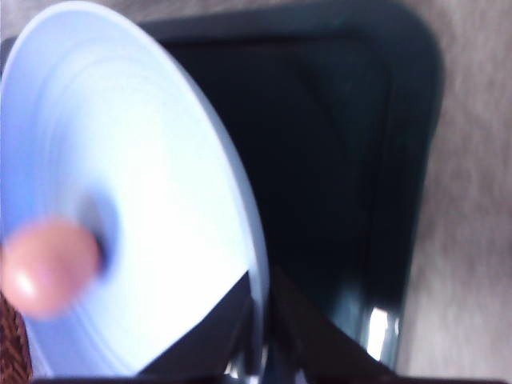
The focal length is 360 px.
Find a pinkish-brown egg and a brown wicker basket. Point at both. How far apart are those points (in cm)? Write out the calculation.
Pinkish-brown egg: at (50, 258), depth ~ 16.7 cm
Brown wicker basket: at (14, 358), depth ~ 28.7 cm
Difference in the image plane ~ 14.3 cm
Depth difference = 28.7 - 16.7 = 12.0 cm
Distance = sqrt(difference in the image plane**2 + depth difference**2) = sqrt(14.3**2 + 12.0**2) = 18.7 cm
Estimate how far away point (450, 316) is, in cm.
11.2
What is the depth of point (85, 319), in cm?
20.2
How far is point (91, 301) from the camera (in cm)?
20.1
